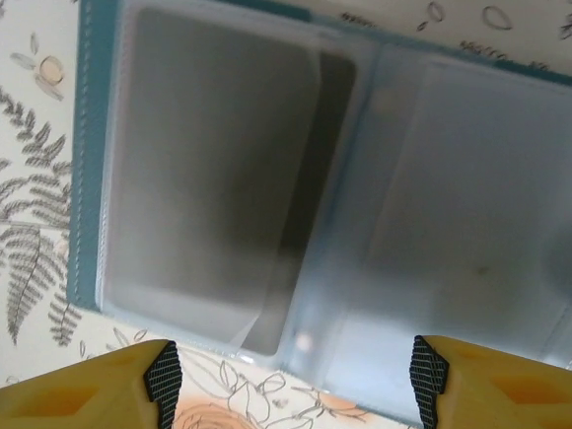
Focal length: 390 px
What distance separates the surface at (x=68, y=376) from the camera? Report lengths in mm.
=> 72 mm
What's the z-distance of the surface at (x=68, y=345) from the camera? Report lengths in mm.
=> 147 mm
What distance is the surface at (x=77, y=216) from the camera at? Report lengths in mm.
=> 126 mm
